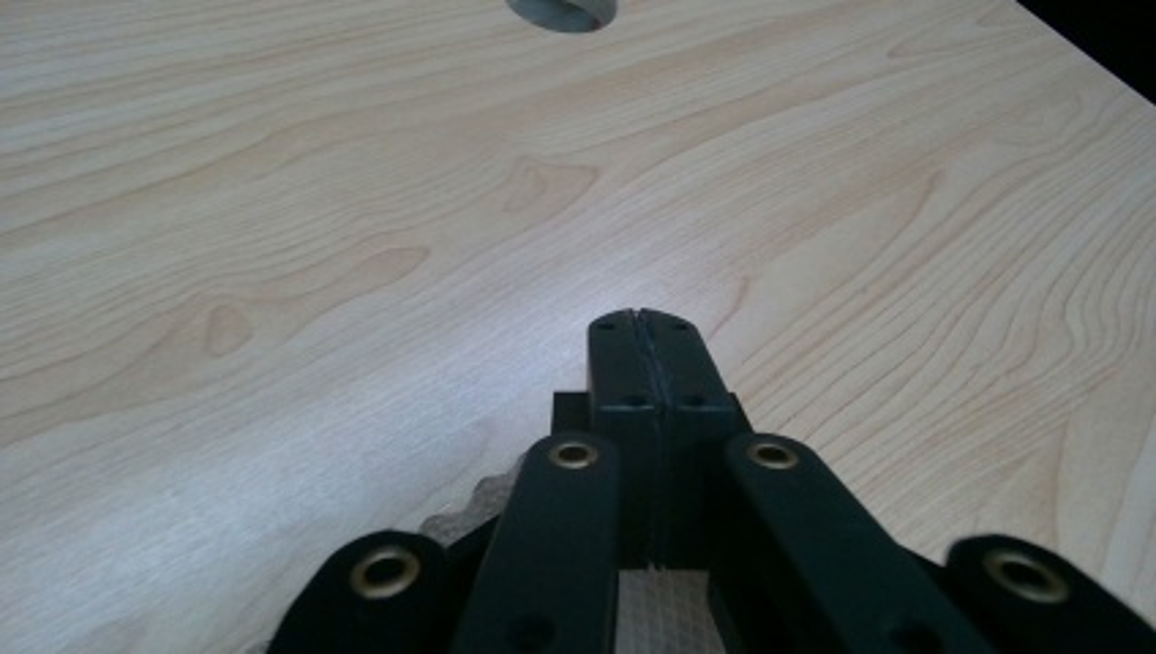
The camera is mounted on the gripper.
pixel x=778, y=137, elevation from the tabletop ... 0.0 centimetres
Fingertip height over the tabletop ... 5.1 centimetres
